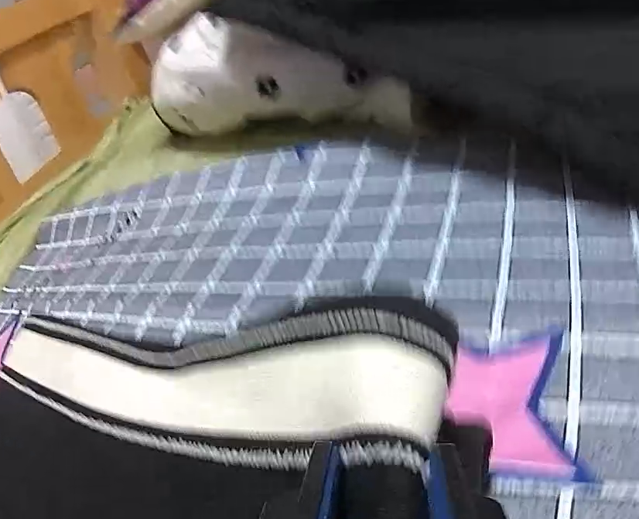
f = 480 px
<question>From where the camera is, is the spot at pixel (55, 356) the more distant one compared to the spot at pixel (274, 381)?</question>
<answer>Yes.</answer>
<question>the depth at the spot at pixel (516, 75)? I need it in centimetres. Roughly is fine. Leave out the unit.</question>
<answer>29</answer>
<question>What's the depth to the spot at pixel (615, 34)? I need it in centimetres. Roughly is fine. Leave out the unit.</question>
<answer>26</answer>
<question>What distance separates the spot at pixel (585, 35) from the camera? I need it in centimetres. Roughly is fine. Leave out the unit.</question>
<answer>27</answer>
<question>Estimate the true distance between the spot at pixel (274, 381) and the spot at pixel (55, 356). I need it in centimetres. Roughly is fine. Leave out the unit.</question>
<answer>17</answer>
